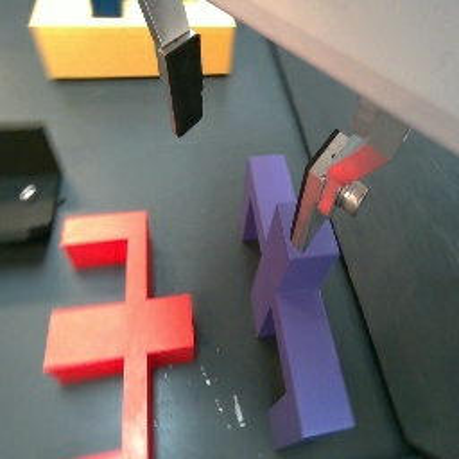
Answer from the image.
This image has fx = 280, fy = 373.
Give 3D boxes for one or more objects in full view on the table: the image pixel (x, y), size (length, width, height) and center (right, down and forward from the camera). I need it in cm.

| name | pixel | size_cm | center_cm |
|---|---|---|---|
| purple plastic block | [287, 303] | [15.3, 3.4, 10.1] | [3.9, 2.8, 20.5] |

